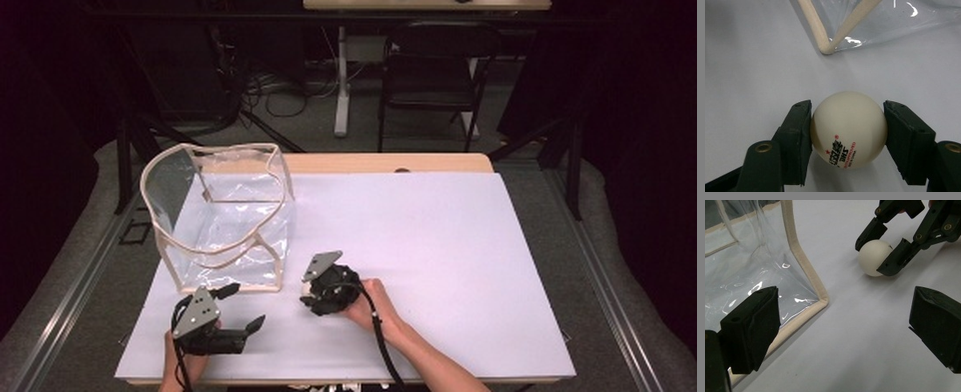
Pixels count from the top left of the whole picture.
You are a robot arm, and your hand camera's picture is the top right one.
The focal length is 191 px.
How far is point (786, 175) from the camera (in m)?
0.070
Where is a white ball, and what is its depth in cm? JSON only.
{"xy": [848, 129], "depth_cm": 6.9}
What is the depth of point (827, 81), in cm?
14.2
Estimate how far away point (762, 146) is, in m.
0.066
